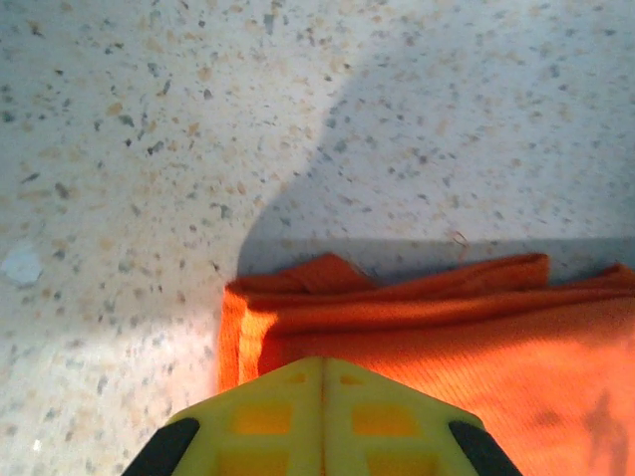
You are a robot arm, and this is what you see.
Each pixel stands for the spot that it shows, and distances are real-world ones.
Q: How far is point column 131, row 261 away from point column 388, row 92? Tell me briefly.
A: Somewhere around 8.2 cm.
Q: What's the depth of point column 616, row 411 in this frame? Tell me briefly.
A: Its depth is about 15.6 cm.
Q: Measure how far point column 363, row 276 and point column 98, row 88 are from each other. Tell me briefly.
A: 8.7 cm
